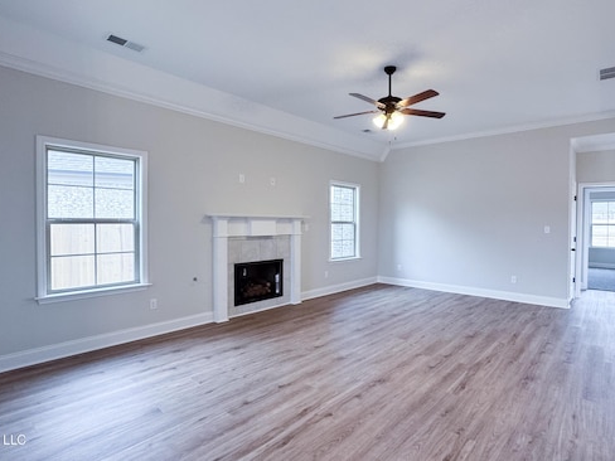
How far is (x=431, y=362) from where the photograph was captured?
3437mm

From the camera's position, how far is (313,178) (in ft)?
20.9

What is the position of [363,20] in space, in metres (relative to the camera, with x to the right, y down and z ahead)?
(0.47, -1.72, 2.93)

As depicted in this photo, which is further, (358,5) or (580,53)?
(580,53)

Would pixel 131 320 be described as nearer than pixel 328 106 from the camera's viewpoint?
Yes

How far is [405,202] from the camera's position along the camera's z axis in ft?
24.1

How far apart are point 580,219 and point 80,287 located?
7897 mm

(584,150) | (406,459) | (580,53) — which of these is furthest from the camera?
(584,150)

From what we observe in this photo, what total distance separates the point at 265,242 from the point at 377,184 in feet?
10.9

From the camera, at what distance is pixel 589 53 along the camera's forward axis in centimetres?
323

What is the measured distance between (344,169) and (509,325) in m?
3.94

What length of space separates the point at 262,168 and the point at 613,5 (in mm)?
4291

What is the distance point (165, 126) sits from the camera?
445 centimetres

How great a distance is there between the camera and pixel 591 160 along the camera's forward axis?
6.03 metres

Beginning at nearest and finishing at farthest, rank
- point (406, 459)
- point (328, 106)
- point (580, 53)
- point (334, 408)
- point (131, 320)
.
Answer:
1. point (406, 459)
2. point (334, 408)
3. point (580, 53)
4. point (131, 320)
5. point (328, 106)

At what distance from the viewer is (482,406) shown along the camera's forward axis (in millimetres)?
2601

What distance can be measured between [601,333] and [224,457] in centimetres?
463

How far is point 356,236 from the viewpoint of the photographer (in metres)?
7.33

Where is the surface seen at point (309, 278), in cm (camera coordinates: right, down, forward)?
(5, 85, 635)

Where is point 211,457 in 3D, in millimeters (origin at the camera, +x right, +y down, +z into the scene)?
(-545, 1304, 2112)

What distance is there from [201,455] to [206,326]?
2.67 meters

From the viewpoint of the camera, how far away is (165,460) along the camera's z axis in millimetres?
2100

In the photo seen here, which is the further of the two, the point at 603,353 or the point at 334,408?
the point at 603,353
